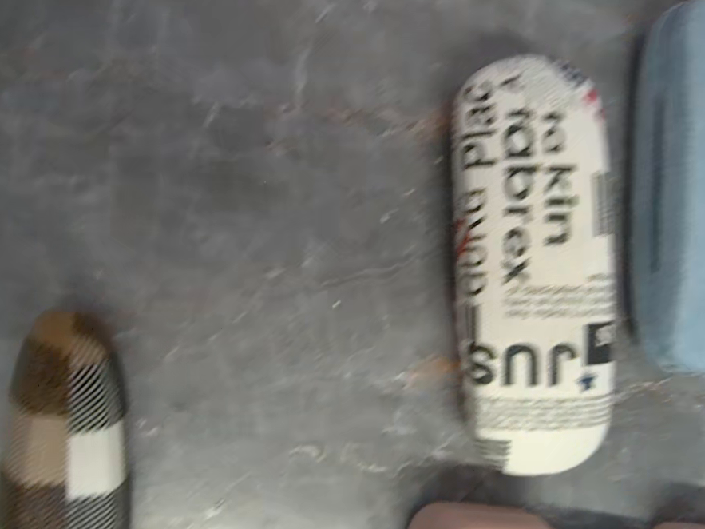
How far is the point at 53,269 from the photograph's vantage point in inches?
7.19

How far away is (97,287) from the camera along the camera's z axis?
18.8 cm

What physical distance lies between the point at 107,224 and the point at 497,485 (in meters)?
0.20

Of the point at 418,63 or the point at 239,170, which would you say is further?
the point at 418,63

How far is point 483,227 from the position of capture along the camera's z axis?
21.6 centimetres

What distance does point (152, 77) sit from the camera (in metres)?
0.20

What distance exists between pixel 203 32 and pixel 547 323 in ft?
0.55

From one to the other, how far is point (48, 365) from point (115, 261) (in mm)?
63

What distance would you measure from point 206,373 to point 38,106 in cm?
10.6

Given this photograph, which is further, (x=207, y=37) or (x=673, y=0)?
(x=673, y=0)

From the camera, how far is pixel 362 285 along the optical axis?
0.23 metres

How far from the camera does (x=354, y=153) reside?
0.22 metres

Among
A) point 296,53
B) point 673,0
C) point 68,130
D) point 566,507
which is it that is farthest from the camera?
point 673,0

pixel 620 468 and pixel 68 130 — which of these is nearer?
pixel 68 130

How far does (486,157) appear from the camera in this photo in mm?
216

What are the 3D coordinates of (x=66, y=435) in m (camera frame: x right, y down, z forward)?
(-0.073, 0.041, 0.130)

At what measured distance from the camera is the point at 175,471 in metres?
0.20

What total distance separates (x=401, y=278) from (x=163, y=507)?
12.7 cm

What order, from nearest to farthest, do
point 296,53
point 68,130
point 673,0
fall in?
point 68,130 < point 296,53 < point 673,0

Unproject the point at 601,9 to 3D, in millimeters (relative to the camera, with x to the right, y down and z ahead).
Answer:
(117, -112, 271)

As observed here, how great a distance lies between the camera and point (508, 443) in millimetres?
218

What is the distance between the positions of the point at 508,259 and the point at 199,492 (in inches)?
5.78

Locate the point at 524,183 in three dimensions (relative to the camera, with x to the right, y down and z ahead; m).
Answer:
(0.066, -0.029, 0.216)
